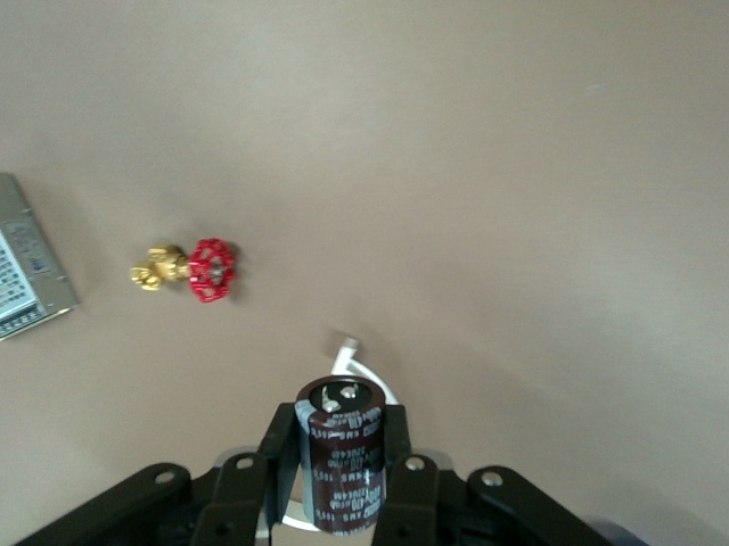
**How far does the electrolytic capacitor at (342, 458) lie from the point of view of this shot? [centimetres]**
13.8cm.

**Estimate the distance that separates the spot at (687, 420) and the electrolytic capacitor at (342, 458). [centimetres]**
34.8cm.

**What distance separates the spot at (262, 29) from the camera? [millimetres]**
334mm.

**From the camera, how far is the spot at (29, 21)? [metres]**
0.355m.

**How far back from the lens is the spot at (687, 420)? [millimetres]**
354mm.

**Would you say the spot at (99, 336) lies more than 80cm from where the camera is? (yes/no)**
No.

